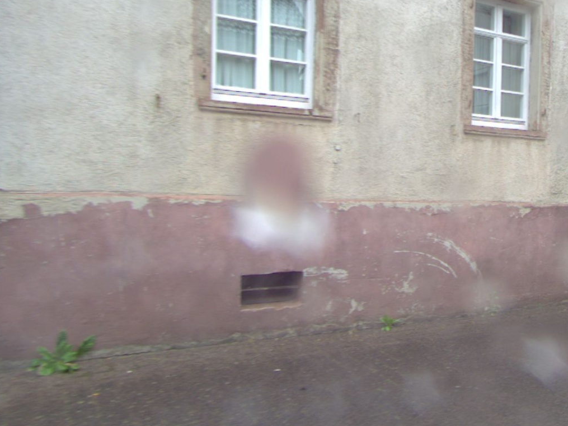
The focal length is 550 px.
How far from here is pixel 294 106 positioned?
17.3 ft

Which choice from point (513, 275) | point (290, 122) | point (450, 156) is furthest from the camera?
point (513, 275)

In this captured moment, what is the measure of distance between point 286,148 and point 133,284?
5.54 ft

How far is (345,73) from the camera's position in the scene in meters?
5.23

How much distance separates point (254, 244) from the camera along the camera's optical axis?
16.1 feet

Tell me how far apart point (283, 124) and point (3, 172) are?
2197 mm

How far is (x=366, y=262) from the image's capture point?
5348 mm

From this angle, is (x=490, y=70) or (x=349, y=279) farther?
(x=490, y=70)

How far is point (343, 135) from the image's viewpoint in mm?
5250

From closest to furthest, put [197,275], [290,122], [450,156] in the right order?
[197,275], [290,122], [450,156]

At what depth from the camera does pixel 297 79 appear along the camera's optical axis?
17.4ft

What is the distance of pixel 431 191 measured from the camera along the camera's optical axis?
567cm

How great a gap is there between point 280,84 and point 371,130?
973mm

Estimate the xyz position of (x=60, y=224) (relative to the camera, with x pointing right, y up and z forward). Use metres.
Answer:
(-1.64, -0.08, 4.39)

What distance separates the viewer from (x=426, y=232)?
5678 mm

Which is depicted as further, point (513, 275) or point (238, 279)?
point (513, 275)

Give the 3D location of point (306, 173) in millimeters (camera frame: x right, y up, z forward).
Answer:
(221, 358, 5151)

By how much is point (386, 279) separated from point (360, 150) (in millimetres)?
1266

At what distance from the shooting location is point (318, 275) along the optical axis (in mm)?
5162

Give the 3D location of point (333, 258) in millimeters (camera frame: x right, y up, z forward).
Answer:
(472, -411, 5183)

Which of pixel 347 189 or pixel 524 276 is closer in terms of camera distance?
pixel 347 189

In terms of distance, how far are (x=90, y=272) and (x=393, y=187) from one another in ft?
9.33

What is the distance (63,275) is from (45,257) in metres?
0.18
